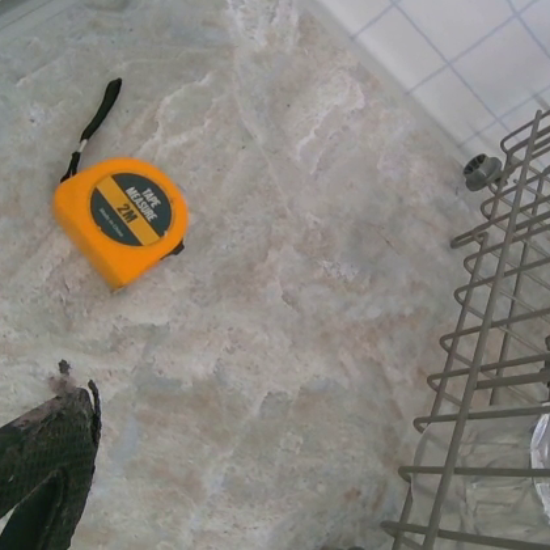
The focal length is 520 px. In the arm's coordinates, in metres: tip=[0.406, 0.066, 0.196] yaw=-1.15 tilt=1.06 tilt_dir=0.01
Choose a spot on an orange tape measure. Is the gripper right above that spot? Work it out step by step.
Orange tape measure: pixel (119, 216)
Going straight down, the gripper lands at: (104, 455)
Offset right in the picture ≈ -0.016 m, ignoring height (the point only appears right of the landing spot because of the viewpoint)
Offset up in the picture ≈ 0.110 m
Picture right, in the arm's axes = (cos(yaw), sin(yaw)) = (cos(-1.15), sin(-1.15)) = (0.408, -0.913)
Picture up, in the arm's axes = (-sin(yaw), cos(yaw)) = (0.913, 0.408)
Move = offset right * picture right + offset up * picture up = -0.016 * (0.408, -0.913) + 0.110 * (0.913, 0.408) = (0.094, 0.059) m
Goal = tip + move = (0.406, 0.066) + (0.094, 0.059) = (0.500, 0.125) m
Length of the move = sqrt(0.094^2 + 0.059^2) = 0.111 m
Lined up (within 0.02 m)? 0.111 >= 0.02, so no
